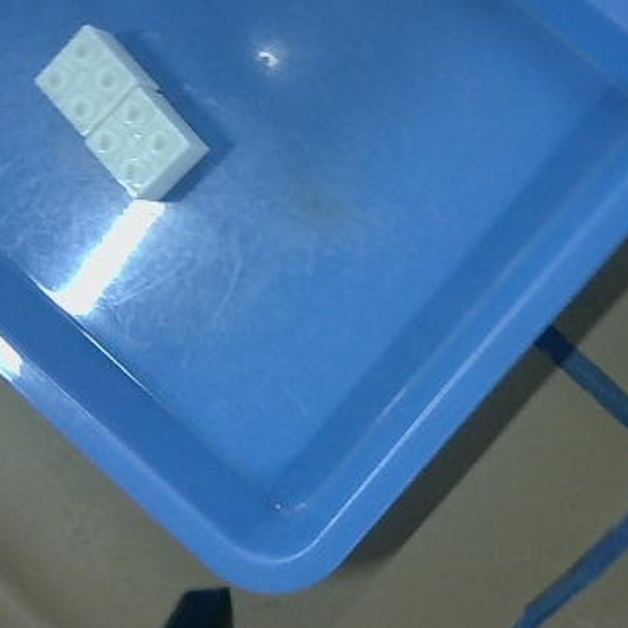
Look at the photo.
- Are my fingertips within 60 cm of the blue tray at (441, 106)? Reply YES or NO.
- YES
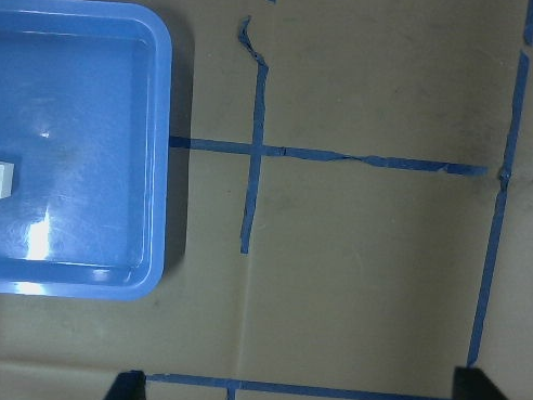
- Are my fingertips within 20 cm of the blue tray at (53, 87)? Reply YES or NO.
- NO
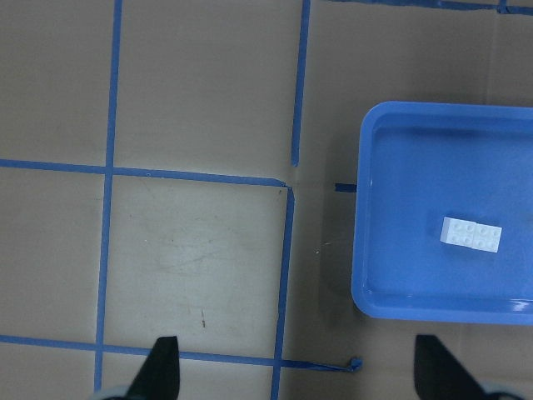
- Are my fingertips within 79 cm of the blue tray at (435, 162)? Reply YES or NO.
- YES
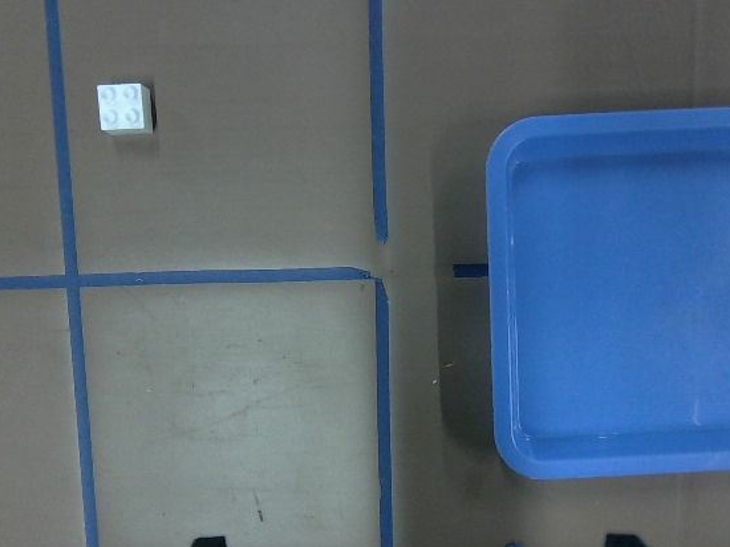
- Are my fingertips within 50 cm of the blue tray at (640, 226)? Reply YES or NO.
- YES
